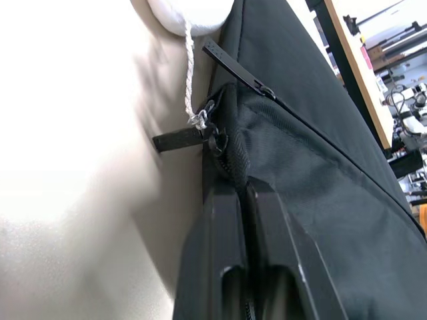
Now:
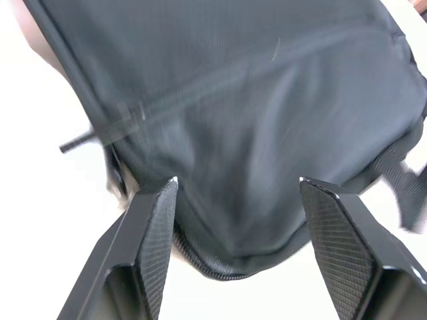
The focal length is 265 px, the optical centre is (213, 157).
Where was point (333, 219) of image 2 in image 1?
on the gripper
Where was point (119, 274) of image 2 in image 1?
on the gripper
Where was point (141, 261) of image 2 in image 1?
on the gripper
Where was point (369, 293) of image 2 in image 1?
on the gripper
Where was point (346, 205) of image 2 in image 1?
on the gripper
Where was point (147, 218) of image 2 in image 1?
on the gripper
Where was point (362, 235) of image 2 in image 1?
on the gripper
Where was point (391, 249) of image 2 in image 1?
on the gripper
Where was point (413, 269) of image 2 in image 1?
on the gripper
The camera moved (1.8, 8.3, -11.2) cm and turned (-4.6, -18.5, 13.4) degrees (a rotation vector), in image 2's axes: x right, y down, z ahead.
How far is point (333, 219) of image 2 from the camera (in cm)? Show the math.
Match in image 1: it moves with the camera, so can't triangulate
Estimated depth: about 7.6 cm
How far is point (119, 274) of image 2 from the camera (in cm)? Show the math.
Match in image 1: it moves with the camera, so can't triangulate
Estimated depth: about 5.8 cm
